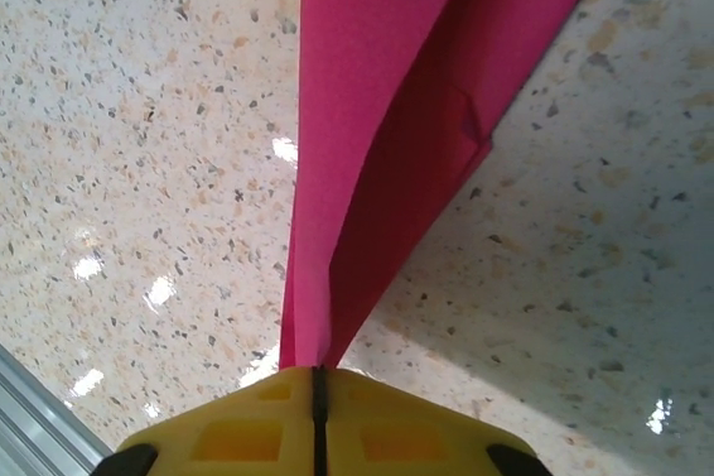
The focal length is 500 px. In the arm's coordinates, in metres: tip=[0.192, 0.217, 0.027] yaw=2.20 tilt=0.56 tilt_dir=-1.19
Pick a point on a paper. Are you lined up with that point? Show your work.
Paper: pixel (434, 1)
Spot straight below the gripper: (370, 332)
Offset right in the image ≈ 0.012 m
Offset up in the image ≈ 0.068 m
Image right, in the arm's axes = (cos(yaw), sin(yaw)) = (cos(2.20), sin(2.20)) = (-0.589, 0.808)
Image up, in the arm's axes = (-sin(yaw), cos(yaw)) = (-0.808, -0.589)
Move = offset right · image right + offset up · image up = 0.012 · (-0.589, 0.808) + 0.068 · (-0.808, -0.589) = (-0.062, -0.030) m
New position = tip + move = (0.192, 0.217) + (-0.062, -0.030) = (0.130, 0.187) m
Distance to move = √((-0.062)² + (-0.030)²) = 0.069 m
Lined up (within 0.02 m)? 0.069 ≥ 0.02, so no
